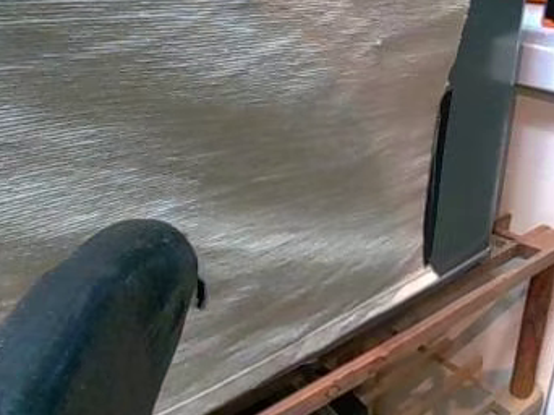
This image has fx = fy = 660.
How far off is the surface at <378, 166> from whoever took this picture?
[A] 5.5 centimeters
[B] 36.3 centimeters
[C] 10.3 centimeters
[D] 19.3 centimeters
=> B
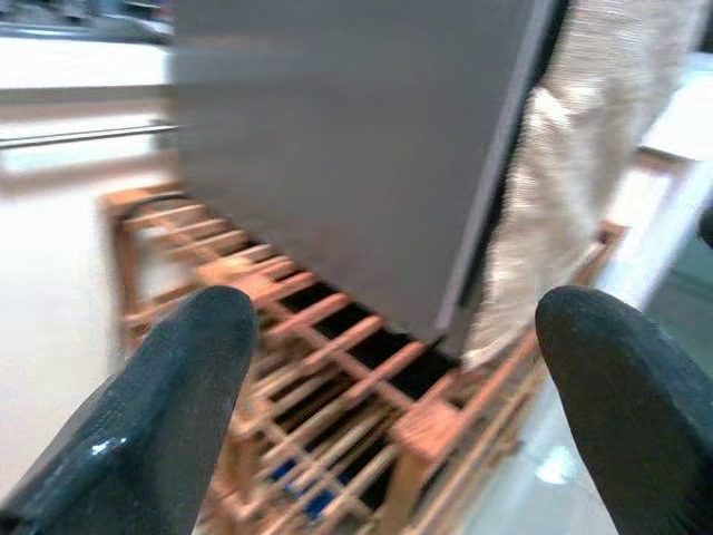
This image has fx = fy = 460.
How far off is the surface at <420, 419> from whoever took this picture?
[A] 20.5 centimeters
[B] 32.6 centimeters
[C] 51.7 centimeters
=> B
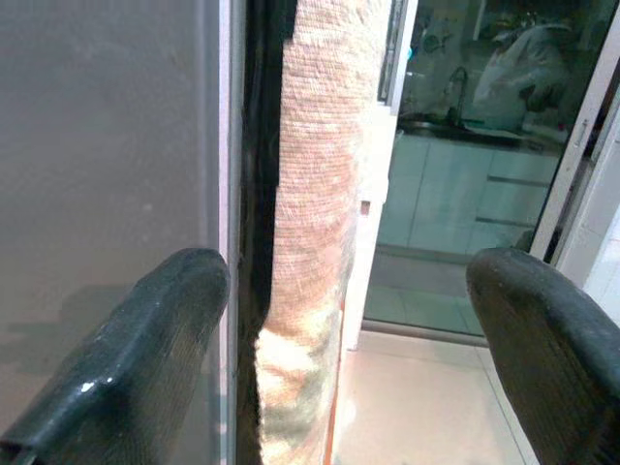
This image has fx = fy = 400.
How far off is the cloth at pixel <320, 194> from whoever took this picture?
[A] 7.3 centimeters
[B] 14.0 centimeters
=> B
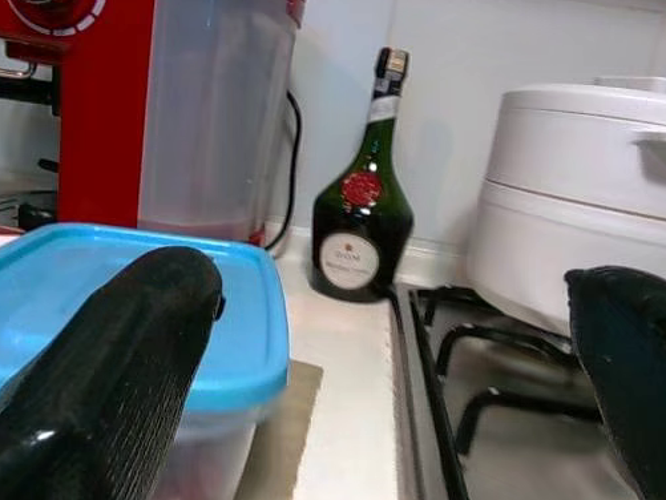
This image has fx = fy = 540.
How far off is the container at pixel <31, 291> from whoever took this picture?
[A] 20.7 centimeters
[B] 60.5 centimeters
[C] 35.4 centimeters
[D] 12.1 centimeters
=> A
